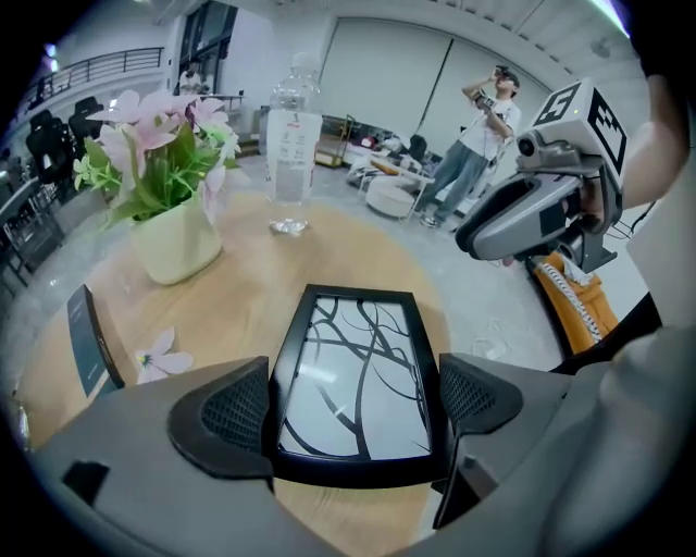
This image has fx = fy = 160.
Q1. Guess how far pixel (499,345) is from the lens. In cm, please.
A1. 78.3

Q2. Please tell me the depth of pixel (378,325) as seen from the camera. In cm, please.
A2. 11.5

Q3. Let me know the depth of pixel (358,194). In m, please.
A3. 1.674

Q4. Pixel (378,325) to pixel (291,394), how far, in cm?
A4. 7.1

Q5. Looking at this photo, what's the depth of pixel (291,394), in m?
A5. 0.076

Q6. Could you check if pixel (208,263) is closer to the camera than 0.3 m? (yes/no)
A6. yes

